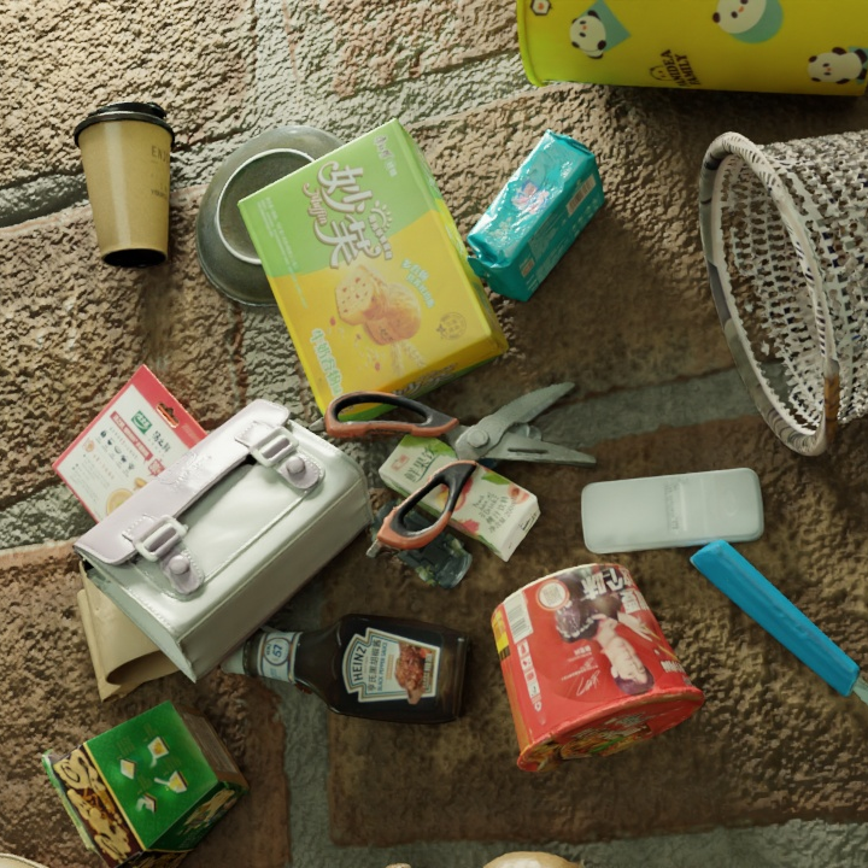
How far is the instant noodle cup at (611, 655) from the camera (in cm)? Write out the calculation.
Opposite edges: (517, 739), (703, 693)
Real span across the line of sight ≈ 13.6 cm
Span in the image = √((703 − 517)² + (739 − 693)²) = 192 px
Focal length ≈ 1110 px
Depth = focal length × real span / span in the image = 1110 × 13.6 / 192 = 78.6 cm
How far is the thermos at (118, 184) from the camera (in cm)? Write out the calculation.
Opposite edges: (123, 101), (123, 267)
Real span across the line of sight ≈ 15.5 cm
Span in the image = 267 − 101 = 166 px
Depth = focal length × real span / span in the image = 1110 × 15.5 / 166 = 103.6 cm
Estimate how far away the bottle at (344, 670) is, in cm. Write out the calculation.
Opposite edges: (223, 661), (464, 689)
Real span across the line of sight ≈ 19.0 cm
Span in the image = √((464 − 223)² + (689 − 661)²) = 243 px
Depth = focal length × real span / span in the image = 1110 × 19.0 / 243 = 86.8 cm
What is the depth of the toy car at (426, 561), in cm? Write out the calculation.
Opposite edges: (381, 508), (463, 578)
Real span across the line of sight ≈ 8.7 cm
Span in the image = √((463 − 381)² + (578 − 508)²) = 108 px
Depth = focal length × real span / span in the image = 1110 × 8.7 / 108 = 89.4 cm
